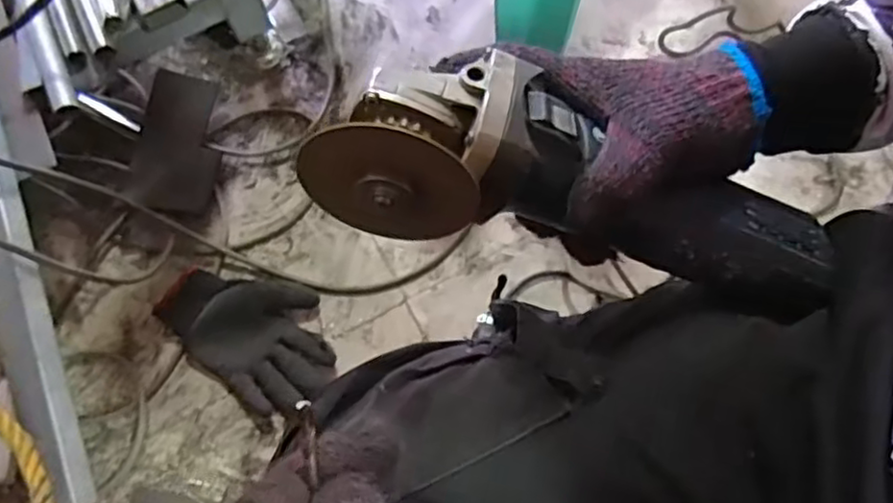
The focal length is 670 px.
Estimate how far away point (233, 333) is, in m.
0.774
